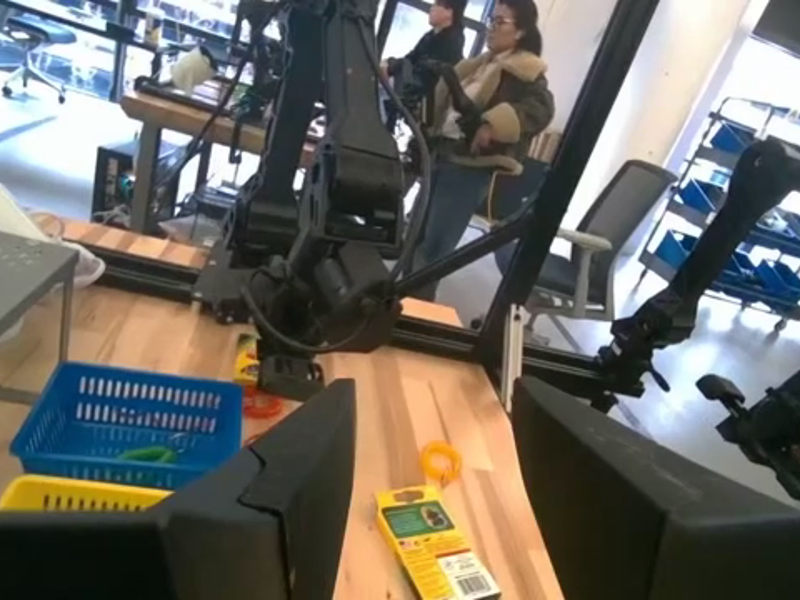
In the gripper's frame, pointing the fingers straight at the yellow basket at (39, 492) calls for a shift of 23.8 cm to the left and 17.6 cm down.
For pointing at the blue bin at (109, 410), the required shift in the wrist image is down.
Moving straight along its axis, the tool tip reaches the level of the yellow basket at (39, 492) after 18.5 cm.
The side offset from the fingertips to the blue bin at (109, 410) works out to 25.8 cm to the left.
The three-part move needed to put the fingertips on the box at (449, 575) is 3.6 cm to the right, 30.1 cm down and 23.9 cm forward.
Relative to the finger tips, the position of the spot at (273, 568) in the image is lower.
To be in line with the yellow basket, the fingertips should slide 23.8 cm to the left.
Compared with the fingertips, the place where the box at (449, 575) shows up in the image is lower.
